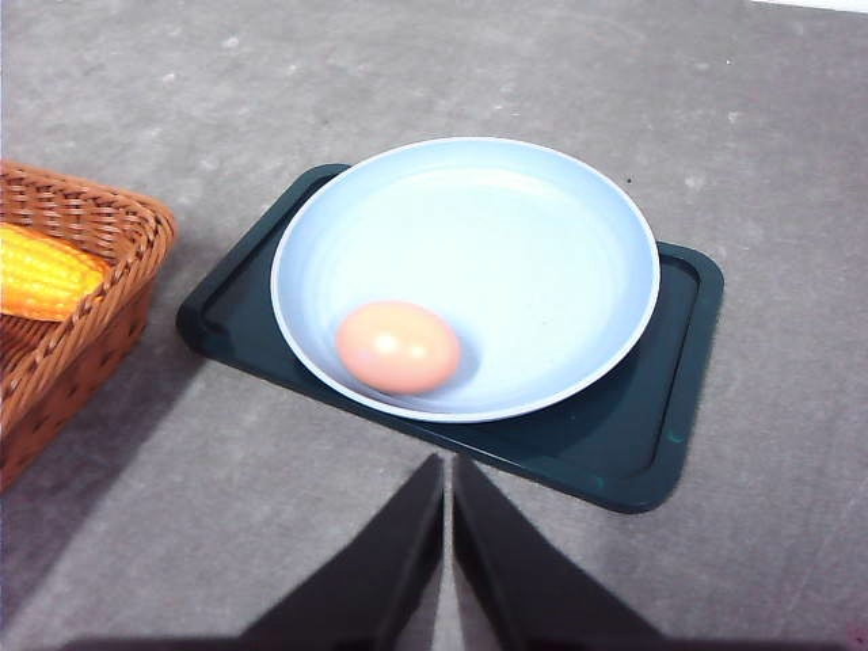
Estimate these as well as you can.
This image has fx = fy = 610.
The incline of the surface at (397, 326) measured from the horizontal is 11 deg.
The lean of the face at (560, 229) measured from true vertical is 73 deg.
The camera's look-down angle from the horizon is 50 deg.
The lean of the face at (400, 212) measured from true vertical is 73 deg.
